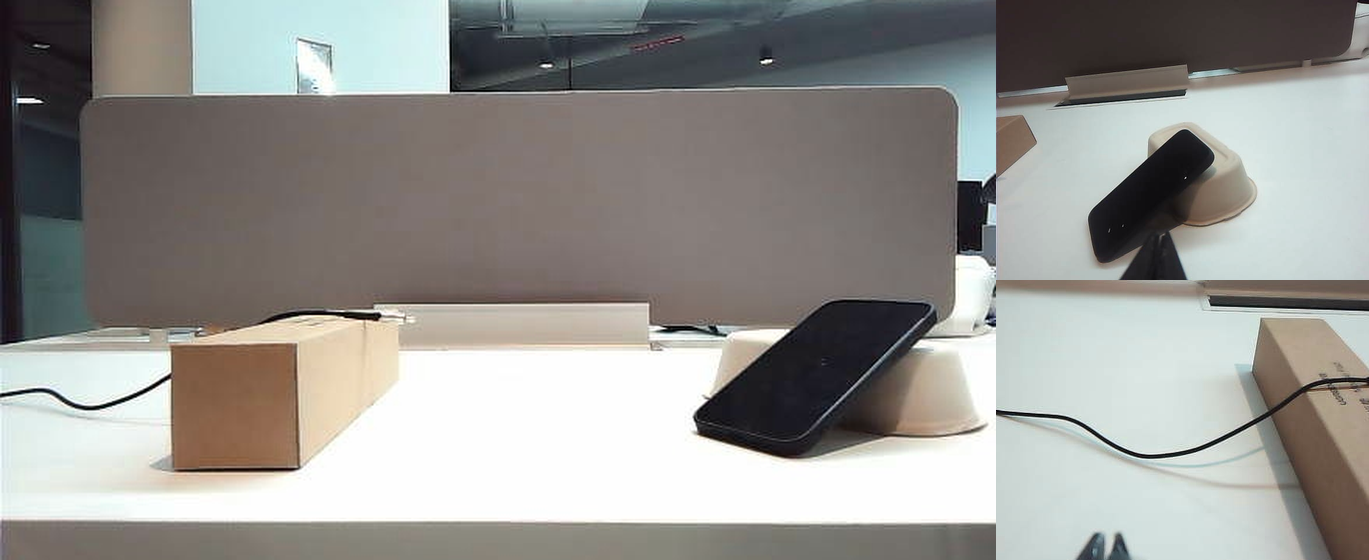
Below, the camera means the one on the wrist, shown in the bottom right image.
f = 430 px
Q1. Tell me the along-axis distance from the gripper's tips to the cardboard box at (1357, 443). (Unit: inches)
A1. 6.1 in.

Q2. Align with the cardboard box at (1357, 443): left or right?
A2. Right.

